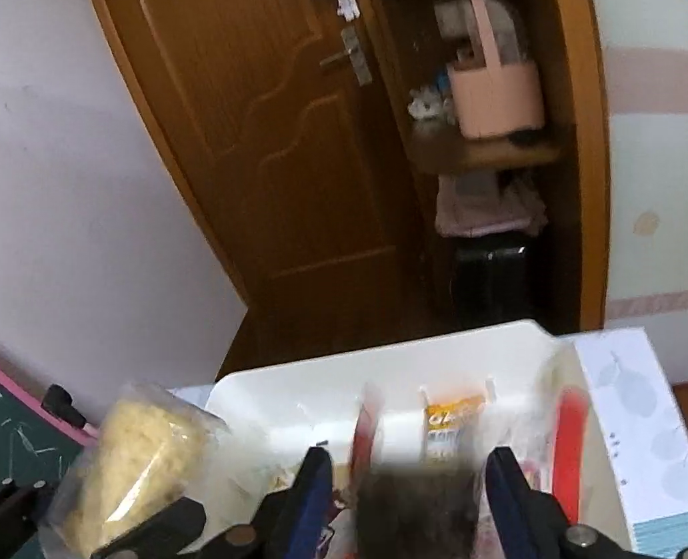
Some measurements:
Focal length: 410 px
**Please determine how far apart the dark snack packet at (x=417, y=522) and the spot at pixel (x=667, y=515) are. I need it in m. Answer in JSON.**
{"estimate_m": 0.254}

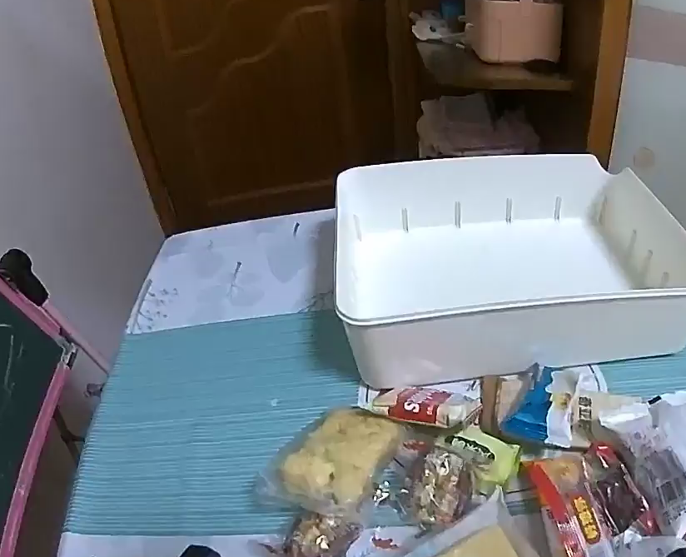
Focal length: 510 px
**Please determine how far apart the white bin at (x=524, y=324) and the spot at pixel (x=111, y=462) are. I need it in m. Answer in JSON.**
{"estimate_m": 0.360}

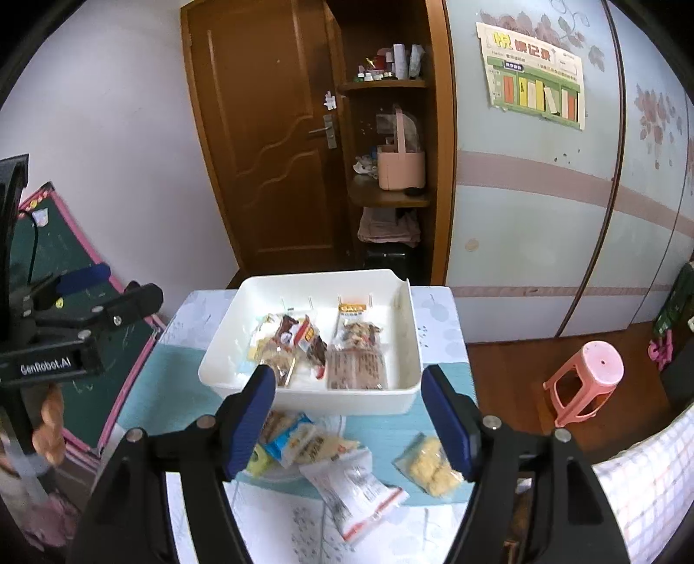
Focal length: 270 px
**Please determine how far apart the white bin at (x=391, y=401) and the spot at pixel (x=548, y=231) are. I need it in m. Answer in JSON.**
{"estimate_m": 0.917}

